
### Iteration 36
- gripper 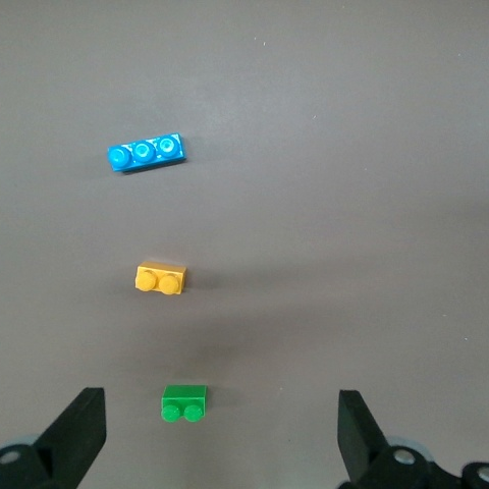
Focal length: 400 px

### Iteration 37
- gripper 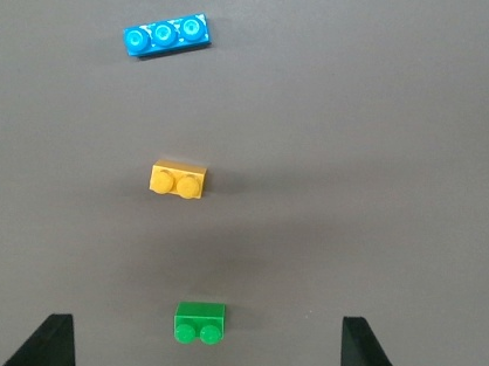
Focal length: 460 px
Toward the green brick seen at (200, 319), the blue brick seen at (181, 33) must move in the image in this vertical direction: down.
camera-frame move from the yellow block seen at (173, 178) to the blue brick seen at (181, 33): 0.6 in to the right, 6.5 in up and 1.4 in back
